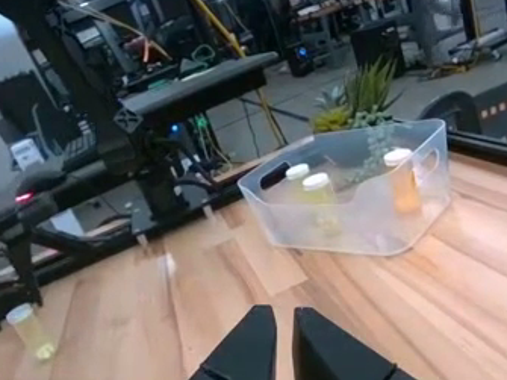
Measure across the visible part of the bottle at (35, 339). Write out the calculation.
Real size: about 6.4 cm
Endpoints: (17, 308), (46, 359)
Size in the image = sqrt((46 - 17)^2 + (359 - 308)^2) = 59 px
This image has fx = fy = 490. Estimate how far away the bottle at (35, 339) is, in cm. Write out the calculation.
Distance from the camera = focal length * real size / size in the image = 490 * 6.4 / 59 = 53.2 cm
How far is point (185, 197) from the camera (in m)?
0.779
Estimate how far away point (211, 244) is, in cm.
63.7
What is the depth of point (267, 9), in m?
4.009
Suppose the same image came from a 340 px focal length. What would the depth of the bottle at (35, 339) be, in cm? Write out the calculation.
Distance from the camera = focal length * real size / size in the image = 340 * 6.4 / 59 = 36.9 cm
